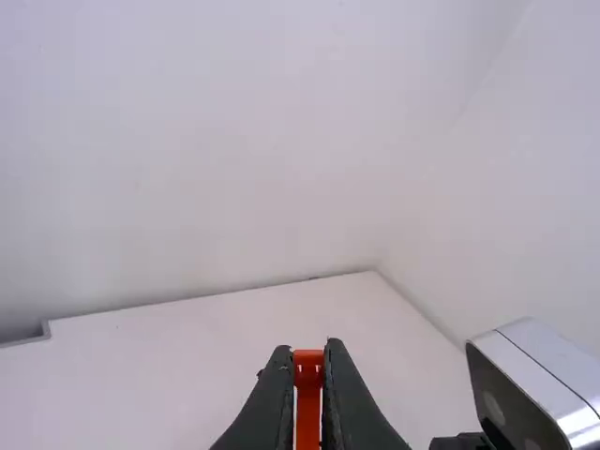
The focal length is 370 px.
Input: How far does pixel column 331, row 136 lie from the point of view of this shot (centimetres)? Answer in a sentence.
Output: In camera coordinates, pixel column 331, row 136 has a depth of 64.5 cm.
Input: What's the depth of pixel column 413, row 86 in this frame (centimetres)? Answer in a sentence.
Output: Pixel column 413, row 86 appears at a camera distance of 70.6 cm.
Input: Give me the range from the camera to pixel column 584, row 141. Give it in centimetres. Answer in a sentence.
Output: Relative to the camera, pixel column 584, row 141 sits at a depth of 70.6 cm.
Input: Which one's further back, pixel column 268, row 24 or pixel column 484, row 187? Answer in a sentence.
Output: Between pixel column 268, row 24 and pixel column 484, row 187, the object deeper in the scene is pixel column 484, row 187.
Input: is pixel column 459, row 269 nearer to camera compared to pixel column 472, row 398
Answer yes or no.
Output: No.
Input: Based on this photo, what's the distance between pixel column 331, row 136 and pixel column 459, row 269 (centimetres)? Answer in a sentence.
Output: The estimated distance from pixel column 459, row 269 to pixel column 331, row 136 is 47.6 cm.
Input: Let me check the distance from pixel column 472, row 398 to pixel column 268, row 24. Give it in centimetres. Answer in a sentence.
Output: Pixel column 268, row 24 lies at a distance from pixel column 472, row 398 of about 76.7 cm.
